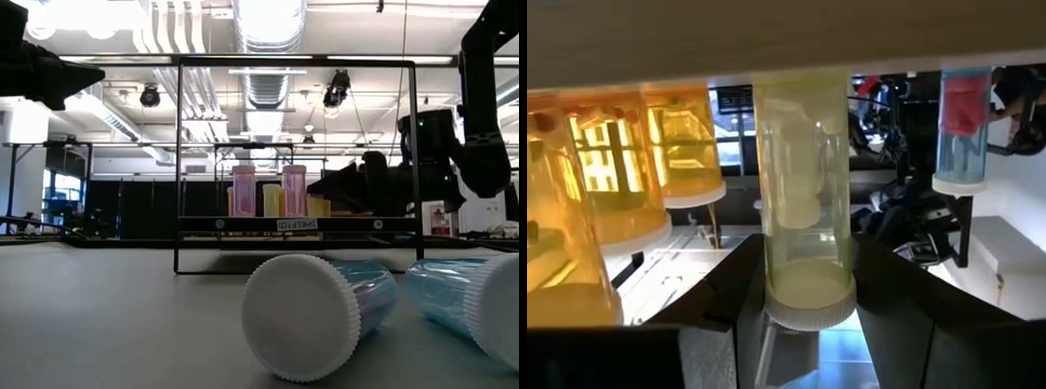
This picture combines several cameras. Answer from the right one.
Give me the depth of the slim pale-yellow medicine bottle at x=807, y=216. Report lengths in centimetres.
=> 9.5cm
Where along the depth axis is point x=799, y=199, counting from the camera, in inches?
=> 3.7in
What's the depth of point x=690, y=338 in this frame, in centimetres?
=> 3.5cm
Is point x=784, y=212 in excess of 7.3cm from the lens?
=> yes
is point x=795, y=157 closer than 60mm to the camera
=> no
